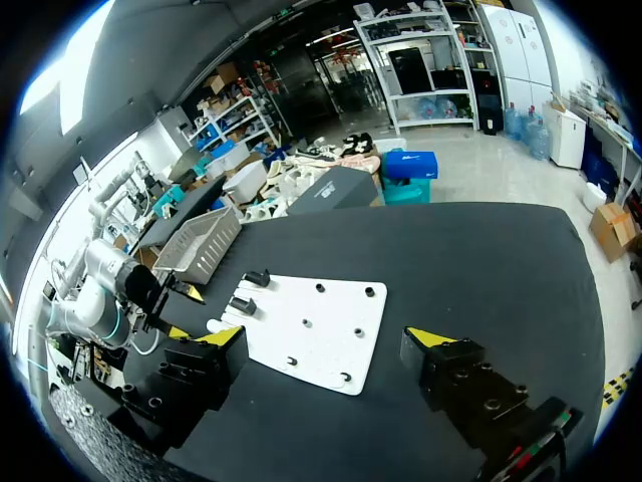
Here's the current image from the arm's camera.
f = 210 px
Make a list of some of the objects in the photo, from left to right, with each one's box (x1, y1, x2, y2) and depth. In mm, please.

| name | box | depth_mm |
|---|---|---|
| gray plastic crate | [153, 207, 241, 284] | 676 |
| white plastic board | [208, 275, 387, 396] | 279 |
| cardboard box | [210, 98, 232, 115] | 2847 |
| black plastic part | [230, 296, 257, 315] | 331 |
| black plastic part | [244, 269, 270, 287] | 374 |
| cardboard box | [287, 166, 378, 215] | 791 |
| teal plastic bin | [383, 179, 431, 205] | 1105 |

